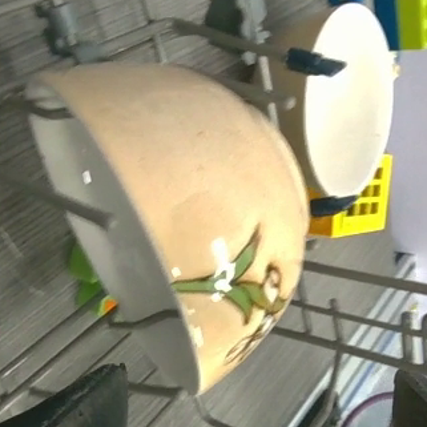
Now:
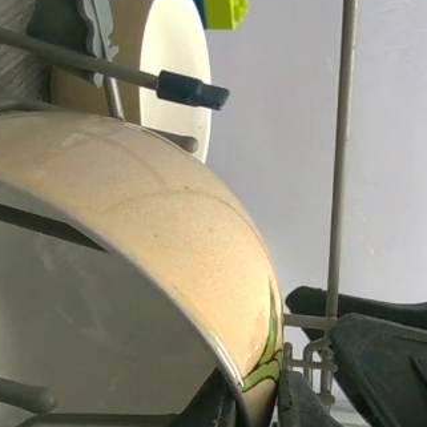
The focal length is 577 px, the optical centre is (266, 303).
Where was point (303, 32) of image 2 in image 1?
out of view
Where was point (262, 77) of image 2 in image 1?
out of view
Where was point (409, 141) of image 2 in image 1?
out of view
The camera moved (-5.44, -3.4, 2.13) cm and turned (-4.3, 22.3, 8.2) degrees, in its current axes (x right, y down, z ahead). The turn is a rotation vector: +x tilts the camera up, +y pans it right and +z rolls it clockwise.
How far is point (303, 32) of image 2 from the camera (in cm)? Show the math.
Same point in image 1: out of view, so can't triangulate
Depth by eye ≈ 47.6 cm
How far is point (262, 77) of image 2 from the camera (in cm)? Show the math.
Same point in image 1: out of view, so can't triangulate
Depth by eye ≈ 51.1 cm
